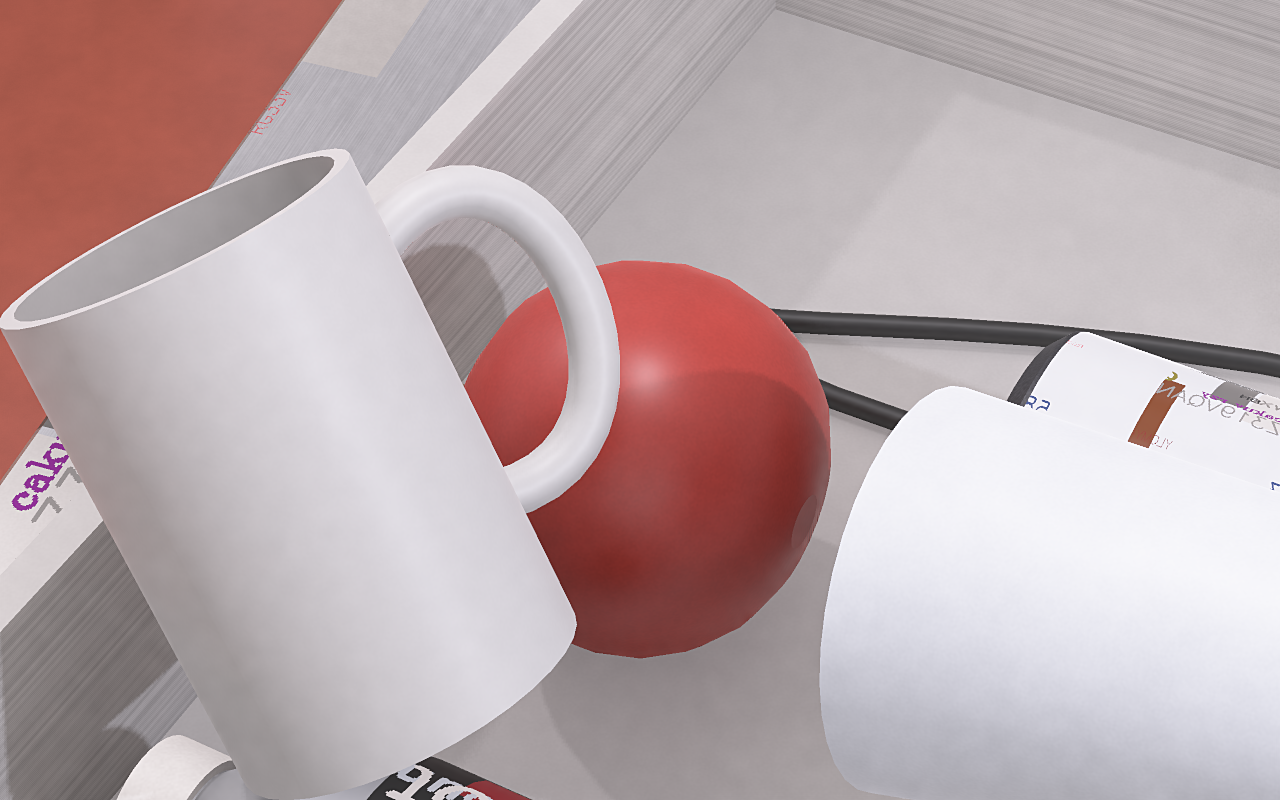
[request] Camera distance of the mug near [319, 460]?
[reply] 48.6 cm
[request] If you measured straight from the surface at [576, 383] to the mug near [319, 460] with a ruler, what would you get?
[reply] 7.3 cm
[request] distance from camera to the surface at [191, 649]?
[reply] 50.6 cm
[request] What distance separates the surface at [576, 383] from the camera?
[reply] 54.4 cm
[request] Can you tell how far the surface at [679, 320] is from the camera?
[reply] 57.3 cm
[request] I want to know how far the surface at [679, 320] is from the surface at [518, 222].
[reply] 5.3 cm
